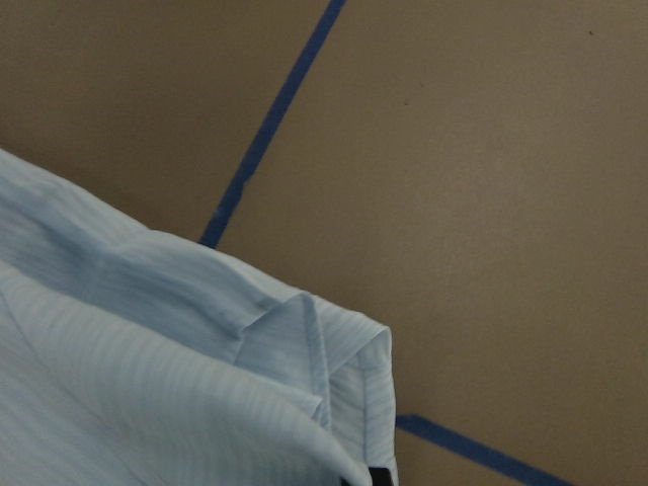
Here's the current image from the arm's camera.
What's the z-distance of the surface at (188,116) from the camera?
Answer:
27.7 centimetres
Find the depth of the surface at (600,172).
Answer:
31.5 centimetres
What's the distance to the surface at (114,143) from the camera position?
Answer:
26.2 centimetres
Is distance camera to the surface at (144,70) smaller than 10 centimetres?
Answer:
no
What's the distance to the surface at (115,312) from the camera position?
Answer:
23.2 centimetres
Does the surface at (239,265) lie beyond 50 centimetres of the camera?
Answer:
no
